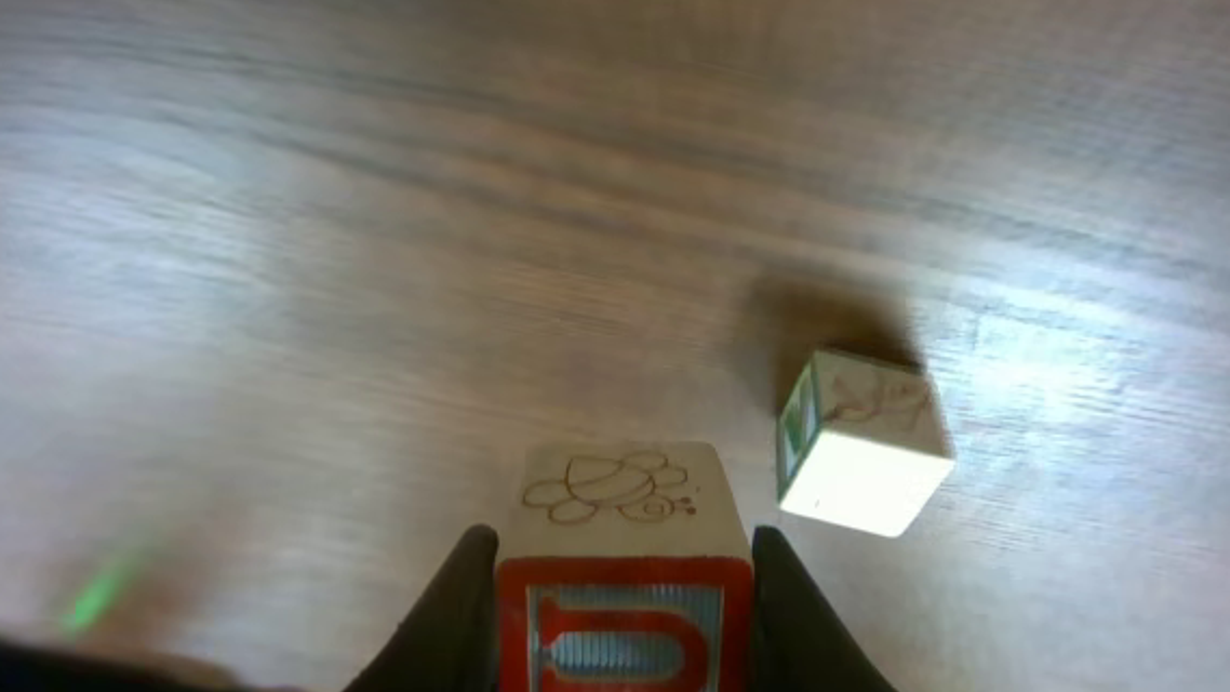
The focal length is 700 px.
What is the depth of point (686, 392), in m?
0.194
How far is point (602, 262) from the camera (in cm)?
17.3
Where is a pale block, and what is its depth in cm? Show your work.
Position in the image: (867, 461)
Opposite edges: (778, 422), (952, 466)
Apparent size = √((952 - 778)² + (466 - 422)²) = 179 px
Actual size ≈ 4.4 cm
Distance = focal length · actual size / apparent size = 700 · 4.4 / 179 = 17.2 cm
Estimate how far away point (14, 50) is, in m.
0.162
